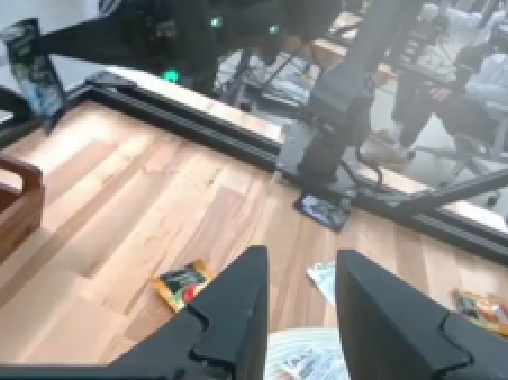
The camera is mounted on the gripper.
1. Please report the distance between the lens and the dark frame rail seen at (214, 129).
75.8 centimetres.
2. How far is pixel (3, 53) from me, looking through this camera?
265.1 centimetres.
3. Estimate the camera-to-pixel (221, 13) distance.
39.6 centimetres.
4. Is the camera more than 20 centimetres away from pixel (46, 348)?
Yep.
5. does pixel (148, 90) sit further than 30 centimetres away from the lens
Yep.
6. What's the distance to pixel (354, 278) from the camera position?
8.7 centimetres.
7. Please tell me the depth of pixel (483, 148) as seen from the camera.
290.2 centimetres.
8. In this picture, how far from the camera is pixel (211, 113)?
81.4 centimetres.
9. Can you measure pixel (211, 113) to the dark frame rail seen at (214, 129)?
6.7 centimetres.
